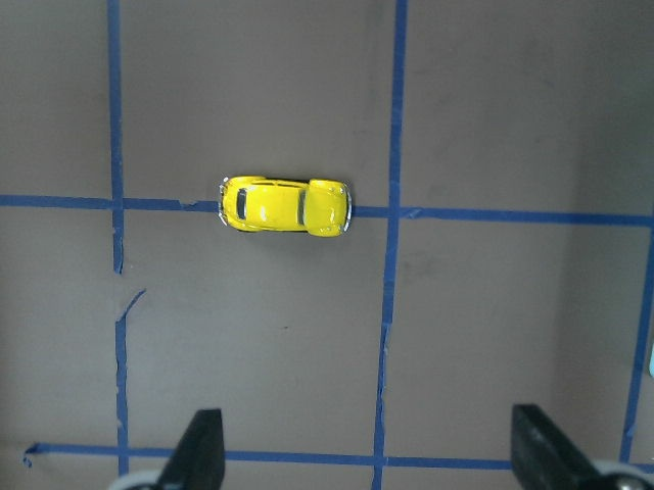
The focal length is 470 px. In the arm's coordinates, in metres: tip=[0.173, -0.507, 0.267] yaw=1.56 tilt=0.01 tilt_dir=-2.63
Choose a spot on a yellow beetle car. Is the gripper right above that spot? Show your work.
Yellow beetle car: pixel (314, 206)
Spot straight below the gripper: (345, 284)
Offset right in the image ≈ -0.027 m
Offset up in the image ≈ 0.072 m
Image right, in the arm's axes = (cos(yaw), sin(yaw)) = (cos(1.56), sin(1.56)) = (0.011, 1.000)
Image up, in the arm's axes = (-sin(yaw), cos(yaw)) = (-1.000, 0.011)
Move = offset right × image right + offset up × image up = -0.027 × (0.011, 1.000) + 0.072 × (-1.000, 0.011) = (-0.072, -0.026) m
Goal = tip + move = (0.173, -0.507) + (-0.072, -0.026) = (0.101, -0.533) m
Distance to move = √((-0.072)² + (-0.026)²) = 0.077 m
Lined up (within 0.02 m)? 0.077 ≥ 0.02, so no
